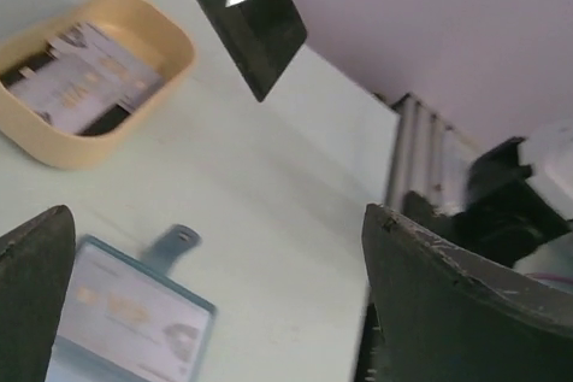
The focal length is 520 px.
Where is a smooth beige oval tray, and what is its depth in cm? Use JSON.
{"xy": [119, 12], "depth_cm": 46.9}
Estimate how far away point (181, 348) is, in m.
0.32
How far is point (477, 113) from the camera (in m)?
0.72
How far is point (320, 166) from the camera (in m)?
0.53
